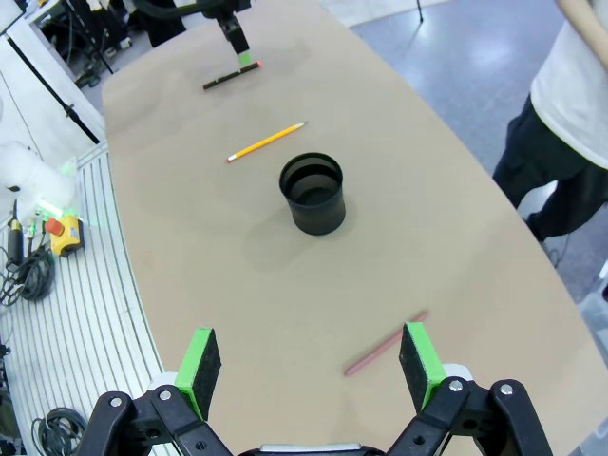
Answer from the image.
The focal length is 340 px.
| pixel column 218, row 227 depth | 54.8 cm |
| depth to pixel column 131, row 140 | 65.9 cm |
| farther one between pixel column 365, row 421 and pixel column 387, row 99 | pixel column 387, row 99 |
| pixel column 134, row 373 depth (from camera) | 61.2 cm |
